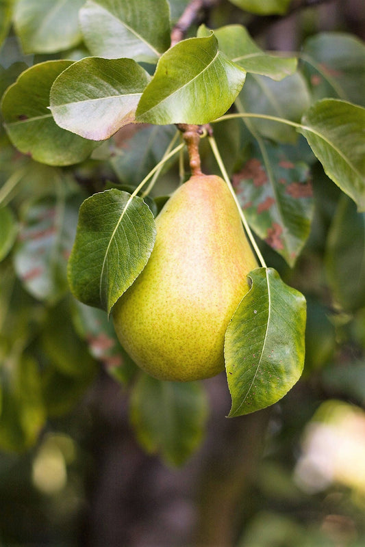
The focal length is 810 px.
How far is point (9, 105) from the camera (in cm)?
42.9
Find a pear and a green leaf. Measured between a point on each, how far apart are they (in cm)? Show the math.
Pear: at (187, 285), depth: about 37.5 cm
Green leaf: at (264, 343), depth: about 37.1 cm
Difference in the image plane: about 4.4 cm
Depth difference = 37.5 - 37.1 = 0.4 cm
Straight-line distance = sqrt(difference in the image plane^2 + depth difference^2) = sqrt(4.4^2 + 0.4^2) = 4.4 cm
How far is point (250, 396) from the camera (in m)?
0.368
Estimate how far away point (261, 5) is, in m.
0.516
